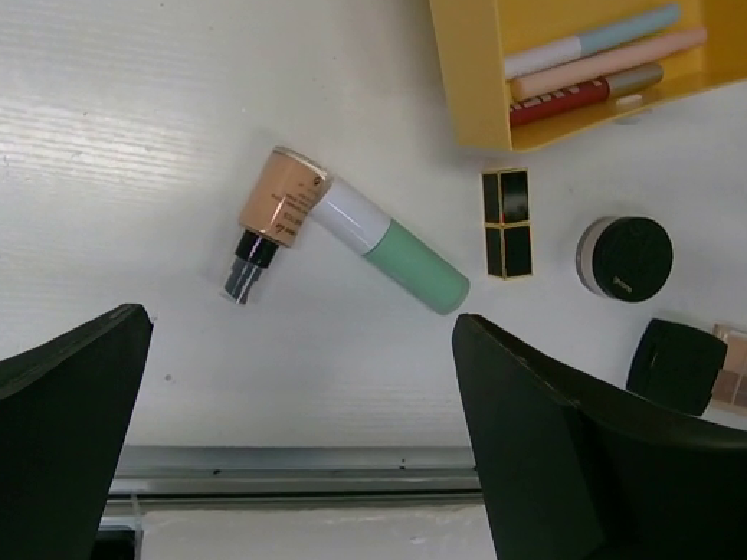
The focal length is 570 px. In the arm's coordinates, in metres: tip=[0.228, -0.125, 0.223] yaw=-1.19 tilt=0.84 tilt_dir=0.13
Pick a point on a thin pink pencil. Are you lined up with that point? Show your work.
Thin pink pencil: at (648, 51)
Spot straight below the gripper: (220, 257)
Error right in the picture: about 0.239 m
Error up in the picture: about 0.125 m
Picture right, in the arm's axes = (cos(yaw), sin(yaw)) = (cos(-1.19), sin(-1.19)) = (0.372, -0.928)
Picture up, in the arm's axes = (-sin(yaw), cos(yaw)) = (0.928, 0.372)
Move = error right * picture right + error up * picture up = 0.239 * (0.372, -0.928) + 0.125 * (0.928, 0.372) = (0.205, -0.175) m
Target = tip + move = (0.228, -0.125) + (0.205, -0.175) = (0.433, -0.300) m
Length of the move = sqrt(0.205^2 + (-0.175)^2) = 0.270 m
Lined up (within 0.02 m)? 0.270 >= 0.02, so no
